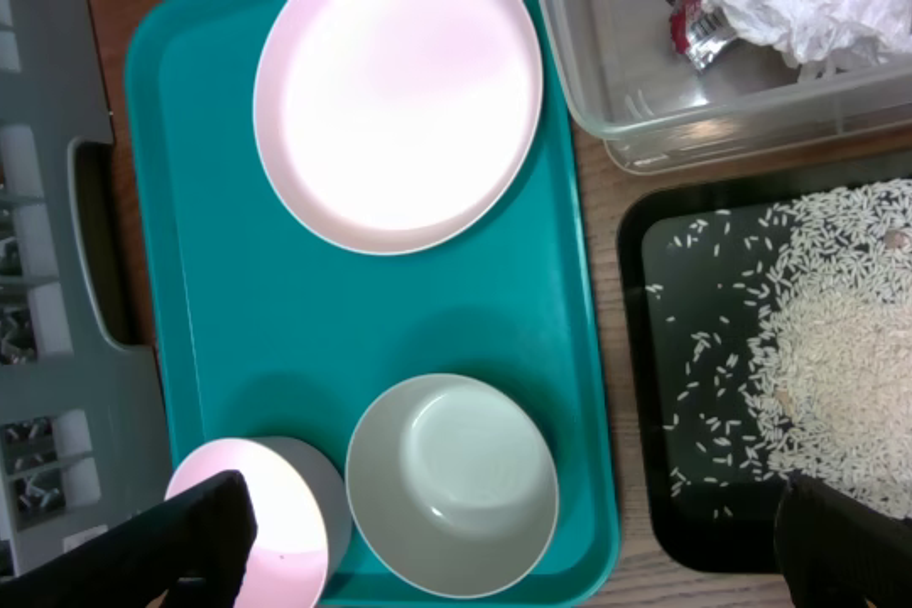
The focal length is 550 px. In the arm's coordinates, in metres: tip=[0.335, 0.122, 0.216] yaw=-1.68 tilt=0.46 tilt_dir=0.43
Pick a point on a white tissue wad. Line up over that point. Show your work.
White tissue wad: pixel (833, 34)
Spot straight below the gripper: (610, 350)
Gap right in the image: about 0.095 m
Gap up in the image: about 0.142 m
Image right, in the arm's axes = (cos(yaw), sin(yaw)) = (cos(-1.68), sin(-1.68)) = (-0.109, -0.994)
Image up, in the arm's axes = (-sin(yaw), cos(yaw)) = (0.994, -0.109)
Move = gap right * image right + gap up * image up = 0.095 * (-0.109, -0.994) + 0.142 * (0.994, -0.109) = (0.131, -0.110) m
Target = tip + move = (0.335, 0.122) + (0.131, -0.110) = (0.466, 0.012) m
Distance to move = sqrt(0.131^2 + (-0.110)^2) = 0.171 m
Already lined up (within 0.02 m)? 0.171 >= 0.02, so no
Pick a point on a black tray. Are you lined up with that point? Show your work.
Black tray: pixel (722, 542)
Spot straight below the gripper: (610, 350)
Gap right in the image: about 0.062 m
Gap up in the image: about -0.103 m
Image right, in the arm's axes = (cos(yaw), sin(yaw)) = (cos(-1.68), sin(-1.68)) = (-0.109, -0.994)
Image up, in the arm's axes = (-sin(yaw), cos(yaw)) = (0.994, -0.109)
Move = gap right * image right + gap up * image up = 0.062 * (-0.109, -0.994) + (-0.103) * (0.994, -0.109) = (-0.109, -0.050) m
Target = tip + move = (0.335, 0.122) + (-0.109, -0.050) = (0.226, 0.072) m
Distance to move = sqrt((-0.109)^2 + (-0.050)^2) = 0.120 m
Lined up (within 0.02 m)? 0.120 >= 0.02, so no
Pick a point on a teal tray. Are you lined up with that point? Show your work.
Teal tray: pixel (301, 323)
Spot straight below the gripper: (610, 350)
Gap right in the image: about -0.204 m
Gap up in the image: about 0.010 m
Image right, in the arm's axes = (cos(yaw), sin(yaw)) = (cos(-1.68), sin(-1.68)) = (-0.109, -0.994)
Image up, in the arm's axes = (-sin(yaw), cos(yaw)) = (0.994, -0.109)
Move = gap right * image right + gap up * image up = -0.204 * (-0.109, -0.994) + 0.010 * (0.994, -0.109) = (0.032, 0.202) m
Target = tip + move = (0.335, 0.122) + (0.032, 0.202) = (0.367, 0.324) m
Distance to move = sqrt(0.032^2 + 0.202^2) = 0.205 m
Lined up (within 0.02 m)? 0.205 >= 0.02, so no
